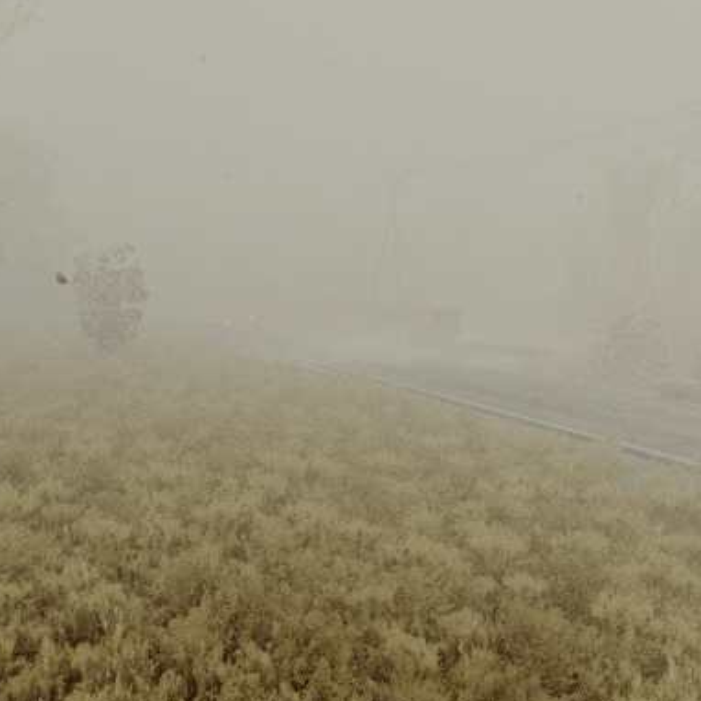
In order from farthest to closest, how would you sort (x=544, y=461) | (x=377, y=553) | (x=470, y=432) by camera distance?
(x=470, y=432)
(x=544, y=461)
(x=377, y=553)

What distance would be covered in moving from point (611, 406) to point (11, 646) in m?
16.5

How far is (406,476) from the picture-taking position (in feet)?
32.7

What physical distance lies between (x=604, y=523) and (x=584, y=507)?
1.09m

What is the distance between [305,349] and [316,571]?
25659mm

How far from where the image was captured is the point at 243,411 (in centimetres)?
1299

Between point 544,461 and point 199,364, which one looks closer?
point 544,461

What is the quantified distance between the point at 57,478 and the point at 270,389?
30.1 feet

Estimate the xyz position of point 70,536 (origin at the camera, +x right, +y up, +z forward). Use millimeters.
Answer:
(-3481, -2321, 6835)

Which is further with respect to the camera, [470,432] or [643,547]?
[470,432]

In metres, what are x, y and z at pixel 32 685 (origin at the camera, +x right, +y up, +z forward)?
(-2.53, -2.67, 4.27)

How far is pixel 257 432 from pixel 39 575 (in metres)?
6.90

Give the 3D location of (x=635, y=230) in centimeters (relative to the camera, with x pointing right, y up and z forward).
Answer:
(1316, 547, 2942)

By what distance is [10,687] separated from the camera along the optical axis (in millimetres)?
4010

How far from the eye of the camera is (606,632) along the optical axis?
5.68m

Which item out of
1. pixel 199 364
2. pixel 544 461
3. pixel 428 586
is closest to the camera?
pixel 428 586

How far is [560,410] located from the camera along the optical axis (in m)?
16.7

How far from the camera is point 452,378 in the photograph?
21.9 meters

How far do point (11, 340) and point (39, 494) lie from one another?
24170mm

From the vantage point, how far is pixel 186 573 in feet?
18.7

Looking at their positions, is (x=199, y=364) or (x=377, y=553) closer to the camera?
(x=377, y=553)
